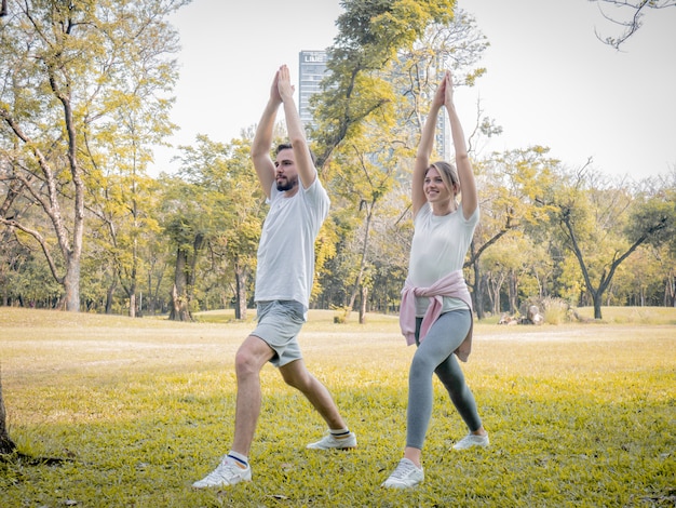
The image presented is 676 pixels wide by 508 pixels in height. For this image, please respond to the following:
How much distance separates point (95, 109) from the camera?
3078 centimetres

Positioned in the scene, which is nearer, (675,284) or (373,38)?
(373,38)

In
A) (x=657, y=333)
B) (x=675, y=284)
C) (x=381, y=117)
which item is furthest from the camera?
(x=675, y=284)

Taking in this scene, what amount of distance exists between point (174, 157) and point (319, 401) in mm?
36333

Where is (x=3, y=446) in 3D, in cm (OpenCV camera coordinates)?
(-227, 131, 407)

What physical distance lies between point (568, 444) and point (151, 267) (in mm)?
52605

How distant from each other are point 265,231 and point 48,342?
45.7 feet

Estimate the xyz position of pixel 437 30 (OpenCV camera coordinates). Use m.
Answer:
(5.31, -11.85, 31.89)

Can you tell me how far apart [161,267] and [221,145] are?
2332cm

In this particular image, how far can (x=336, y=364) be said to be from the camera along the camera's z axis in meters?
10.2

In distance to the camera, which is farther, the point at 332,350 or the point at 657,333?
the point at 657,333

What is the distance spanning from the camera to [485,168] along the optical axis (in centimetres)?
3603

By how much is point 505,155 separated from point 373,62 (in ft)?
49.0

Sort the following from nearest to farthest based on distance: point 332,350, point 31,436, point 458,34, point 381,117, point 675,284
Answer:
point 31,436 < point 332,350 < point 381,117 < point 458,34 < point 675,284

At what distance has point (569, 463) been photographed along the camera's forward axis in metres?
4.00

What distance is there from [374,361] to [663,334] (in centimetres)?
1309

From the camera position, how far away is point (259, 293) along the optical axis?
3.85 m

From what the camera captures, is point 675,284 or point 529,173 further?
point 675,284

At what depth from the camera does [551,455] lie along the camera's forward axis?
4250mm

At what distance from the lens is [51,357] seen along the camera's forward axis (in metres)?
11.8

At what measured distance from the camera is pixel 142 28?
1219 inches

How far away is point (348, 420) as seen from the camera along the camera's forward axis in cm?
559

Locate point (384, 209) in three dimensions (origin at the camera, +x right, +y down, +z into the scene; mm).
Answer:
(2765, -2638, 35312)
